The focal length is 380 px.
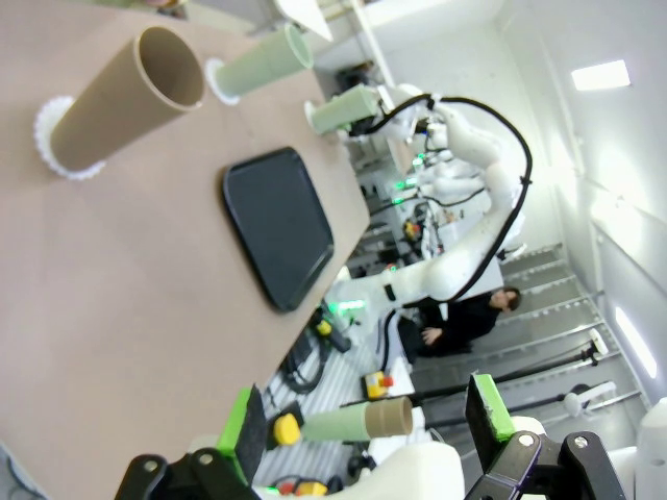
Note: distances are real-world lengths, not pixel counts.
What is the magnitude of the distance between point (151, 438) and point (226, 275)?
10.03 inches

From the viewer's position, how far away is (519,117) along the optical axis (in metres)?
4.757

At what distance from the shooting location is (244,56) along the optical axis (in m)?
0.584

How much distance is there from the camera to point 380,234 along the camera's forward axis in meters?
2.998

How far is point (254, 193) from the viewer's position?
641 mm

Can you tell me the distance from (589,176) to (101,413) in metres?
4.632

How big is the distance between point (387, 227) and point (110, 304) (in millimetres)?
2692

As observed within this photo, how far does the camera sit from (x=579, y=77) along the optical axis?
275.3 centimetres

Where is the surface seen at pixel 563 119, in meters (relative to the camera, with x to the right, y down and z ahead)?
(2.736, -1.628, 3.727)

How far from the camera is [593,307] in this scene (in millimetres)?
4073

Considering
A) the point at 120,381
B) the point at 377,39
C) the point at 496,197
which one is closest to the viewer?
the point at 120,381

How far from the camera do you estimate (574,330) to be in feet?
12.871

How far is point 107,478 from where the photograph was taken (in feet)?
0.875

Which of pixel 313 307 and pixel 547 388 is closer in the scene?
pixel 313 307

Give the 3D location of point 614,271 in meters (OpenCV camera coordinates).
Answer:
(3.247, 0.173, 3.534)

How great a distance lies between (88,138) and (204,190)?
0.815 feet

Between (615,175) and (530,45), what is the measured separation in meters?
1.994

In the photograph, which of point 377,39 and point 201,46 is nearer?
point 201,46

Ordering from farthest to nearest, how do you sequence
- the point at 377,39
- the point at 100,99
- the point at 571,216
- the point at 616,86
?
the point at 571,216 → the point at 377,39 → the point at 616,86 → the point at 100,99

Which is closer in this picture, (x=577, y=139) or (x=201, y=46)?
(x=201, y=46)

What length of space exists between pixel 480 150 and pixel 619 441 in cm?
328.5

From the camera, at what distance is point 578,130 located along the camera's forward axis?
3424 millimetres

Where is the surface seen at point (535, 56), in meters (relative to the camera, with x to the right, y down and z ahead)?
(2.503, -2.470, 3.774)
